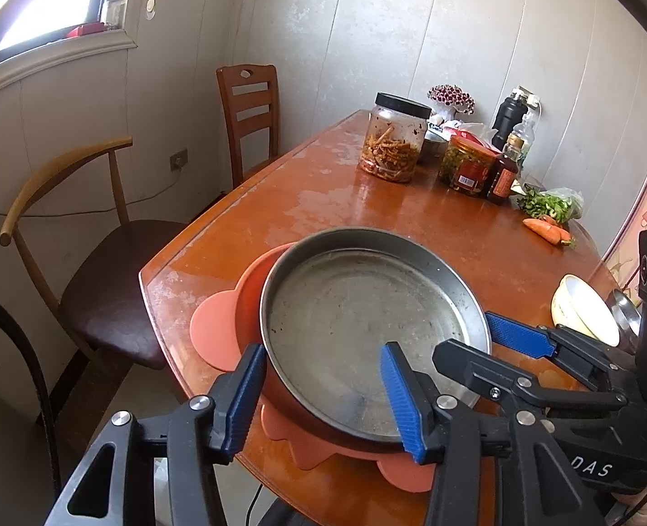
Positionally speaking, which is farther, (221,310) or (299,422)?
(221,310)

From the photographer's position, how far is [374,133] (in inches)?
16.22

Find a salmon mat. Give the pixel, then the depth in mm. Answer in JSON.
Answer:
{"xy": [213, 327], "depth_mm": 132}

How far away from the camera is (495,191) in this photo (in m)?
0.481

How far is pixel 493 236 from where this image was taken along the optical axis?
0.374 meters

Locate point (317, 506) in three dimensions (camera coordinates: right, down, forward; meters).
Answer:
(-0.004, 0.128, 0.105)

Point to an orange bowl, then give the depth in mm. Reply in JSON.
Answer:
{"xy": [249, 295], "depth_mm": 152}

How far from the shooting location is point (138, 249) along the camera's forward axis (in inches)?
25.95

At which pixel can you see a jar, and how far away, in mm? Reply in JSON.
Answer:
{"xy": [394, 141], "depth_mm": 402}

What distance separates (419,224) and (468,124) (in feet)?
1.725

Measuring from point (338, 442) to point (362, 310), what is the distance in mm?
81

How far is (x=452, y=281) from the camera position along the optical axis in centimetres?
17.7

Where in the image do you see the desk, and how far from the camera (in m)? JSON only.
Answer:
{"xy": [374, 204], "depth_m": 0.366}

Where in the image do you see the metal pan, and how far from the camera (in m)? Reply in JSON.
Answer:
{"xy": [370, 322], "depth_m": 0.160}

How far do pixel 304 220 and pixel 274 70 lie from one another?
118.5 cm

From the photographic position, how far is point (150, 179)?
3.044ft

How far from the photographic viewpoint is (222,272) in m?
0.224

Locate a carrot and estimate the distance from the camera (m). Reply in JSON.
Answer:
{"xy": [546, 229], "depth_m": 0.419}

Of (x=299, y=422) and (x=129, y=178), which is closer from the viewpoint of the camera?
(x=299, y=422)

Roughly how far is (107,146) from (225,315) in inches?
30.72

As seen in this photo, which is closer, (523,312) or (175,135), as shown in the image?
(523,312)

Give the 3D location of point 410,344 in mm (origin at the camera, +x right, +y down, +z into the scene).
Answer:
(52, 48, 155)

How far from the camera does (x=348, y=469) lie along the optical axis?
0.124m
